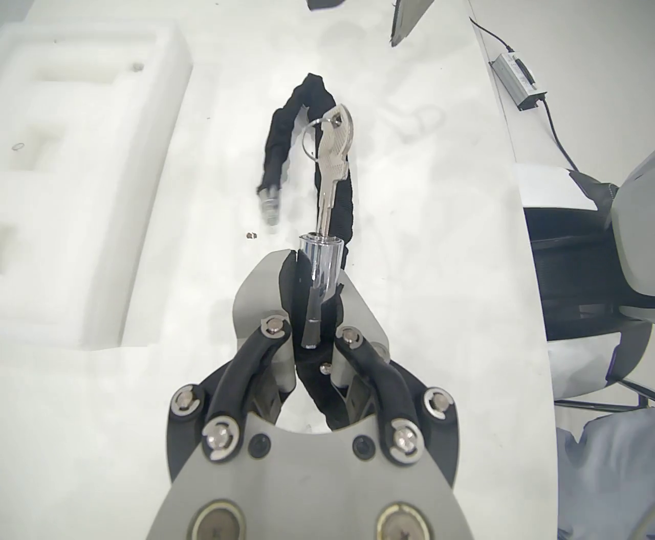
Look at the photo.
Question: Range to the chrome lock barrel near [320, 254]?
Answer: Roughly 4.3 inches from the viewpoint.

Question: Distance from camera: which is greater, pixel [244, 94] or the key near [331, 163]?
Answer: Pixel [244, 94], by depth.

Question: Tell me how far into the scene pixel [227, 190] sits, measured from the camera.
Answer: Its depth is about 9.1 inches.

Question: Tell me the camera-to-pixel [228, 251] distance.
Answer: I'd estimate 8.7 inches.

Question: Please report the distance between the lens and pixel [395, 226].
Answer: About 9.4 inches from the camera.

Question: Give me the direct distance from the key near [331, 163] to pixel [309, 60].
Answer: Approximately 10.0 inches.

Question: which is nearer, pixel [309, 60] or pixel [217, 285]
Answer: Pixel [217, 285] is in front.

